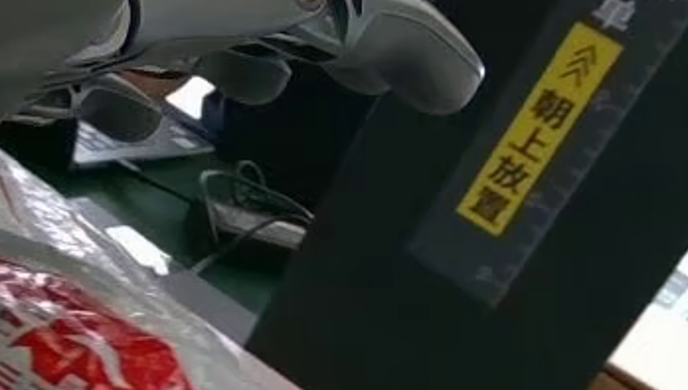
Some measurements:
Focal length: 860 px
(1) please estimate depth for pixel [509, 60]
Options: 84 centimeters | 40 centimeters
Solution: 40 centimeters
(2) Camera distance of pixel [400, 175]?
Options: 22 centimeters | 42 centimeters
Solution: 42 centimeters
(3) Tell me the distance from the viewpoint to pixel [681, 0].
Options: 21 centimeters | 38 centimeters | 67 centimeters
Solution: 38 centimeters
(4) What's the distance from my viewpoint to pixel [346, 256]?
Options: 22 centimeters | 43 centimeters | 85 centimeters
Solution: 43 centimeters
